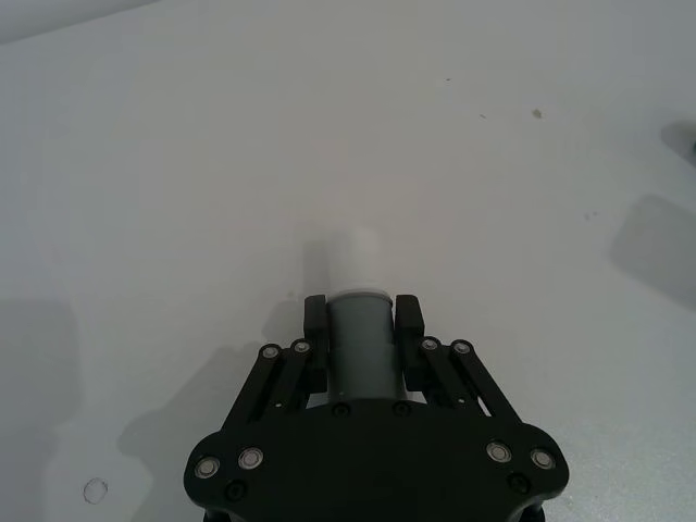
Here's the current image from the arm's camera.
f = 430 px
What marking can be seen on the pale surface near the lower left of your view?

There is a small, thin circular outline on the surface there.

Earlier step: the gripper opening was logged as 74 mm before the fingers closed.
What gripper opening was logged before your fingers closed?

The logged gripper opening was 74 mm.

Camera distance of the point at 518,17? Give it in millimeters. Return JSON.

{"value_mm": 254}

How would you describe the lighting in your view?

The lighting is rather dim, with soft shadows falling across the pale surface.

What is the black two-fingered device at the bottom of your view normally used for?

It is a gripper, used for grasping and holding objects.

How far away does the tabletop near 163,163 sit from the point where this was shot? Give it in millimeters. Return JSON.

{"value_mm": 208}

Please report the distance between the lens and the point at 574,356. Give it in millimeters. Return JSON.

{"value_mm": 168}

